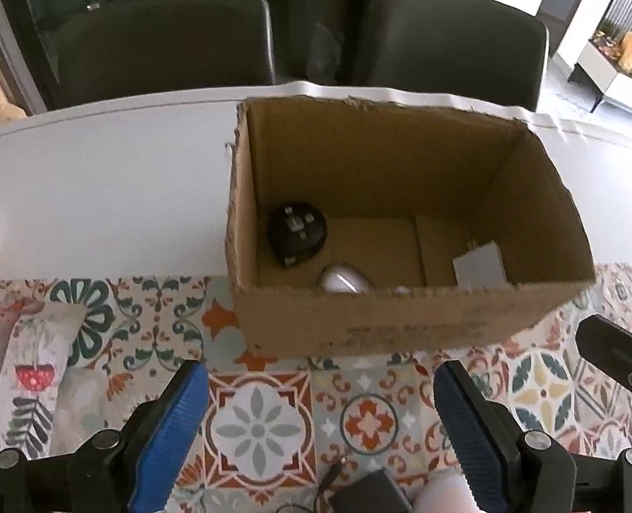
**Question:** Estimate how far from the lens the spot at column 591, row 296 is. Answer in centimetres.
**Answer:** It's roughly 36.1cm from the lens.

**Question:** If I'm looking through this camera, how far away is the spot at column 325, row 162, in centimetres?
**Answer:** I'd estimate 30.0cm.

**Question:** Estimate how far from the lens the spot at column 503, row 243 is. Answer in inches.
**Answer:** 12.5in or so.

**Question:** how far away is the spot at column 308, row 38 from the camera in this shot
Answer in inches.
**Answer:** That's 55.3in.

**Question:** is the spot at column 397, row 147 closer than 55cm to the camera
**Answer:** Yes

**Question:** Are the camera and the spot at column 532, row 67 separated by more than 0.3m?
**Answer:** Yes

